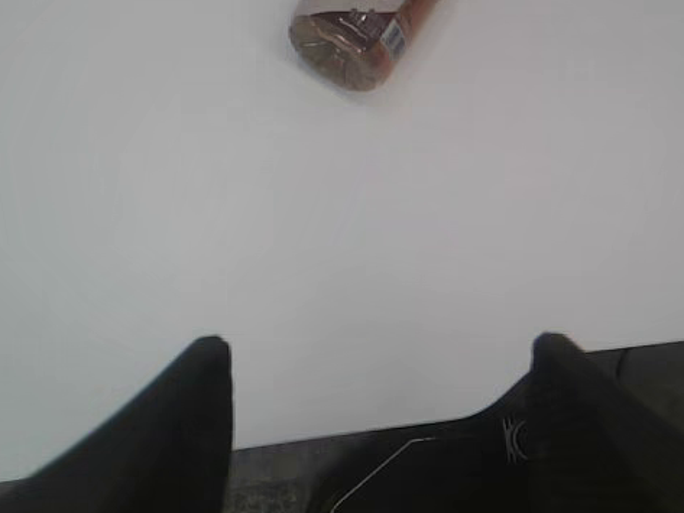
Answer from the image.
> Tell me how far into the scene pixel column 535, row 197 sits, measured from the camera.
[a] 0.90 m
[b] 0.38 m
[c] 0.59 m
b
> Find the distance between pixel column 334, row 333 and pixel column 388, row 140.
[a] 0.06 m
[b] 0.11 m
b
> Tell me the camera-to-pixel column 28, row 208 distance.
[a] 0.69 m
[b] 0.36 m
b
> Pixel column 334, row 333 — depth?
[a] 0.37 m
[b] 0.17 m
a
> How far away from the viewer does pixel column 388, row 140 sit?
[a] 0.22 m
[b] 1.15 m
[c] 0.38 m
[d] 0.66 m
c
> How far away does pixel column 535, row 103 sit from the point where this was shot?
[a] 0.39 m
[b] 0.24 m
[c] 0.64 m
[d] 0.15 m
a
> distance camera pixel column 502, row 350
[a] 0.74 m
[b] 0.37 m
b
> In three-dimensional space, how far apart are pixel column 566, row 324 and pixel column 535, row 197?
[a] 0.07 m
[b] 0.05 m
a
